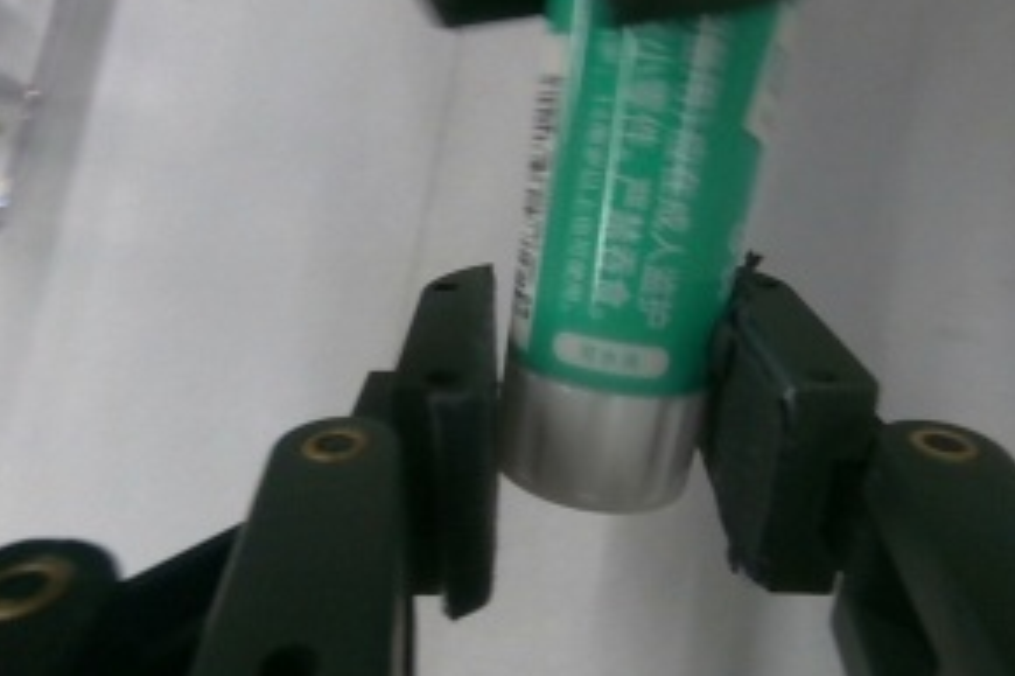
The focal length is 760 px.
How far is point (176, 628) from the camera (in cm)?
6.8
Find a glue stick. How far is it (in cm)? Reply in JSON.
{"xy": [652, 99], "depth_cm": 7.3}
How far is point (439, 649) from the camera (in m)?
0.14
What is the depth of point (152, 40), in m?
0.20
